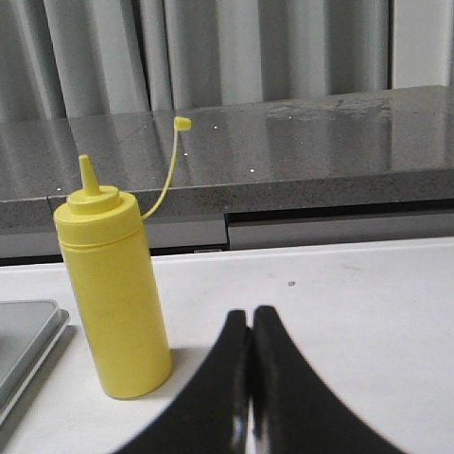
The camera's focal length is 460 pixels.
<question>How far must the arm move sideways so the gripper is aligned with the scale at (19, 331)?
A. right: 0.220 meters
B. left: 0.220 meters</question>
<answer>B.</answer>
<question>How far does the hand have to reach forward to get level with the scale?
A. 0.272 meters
B. 0.540 meters</question>
<answer>A.</answer>
<question>Would the gripper have to move left or right to meet the bottle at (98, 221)?
A. right
B. left</question>
<answer>B.</answer>
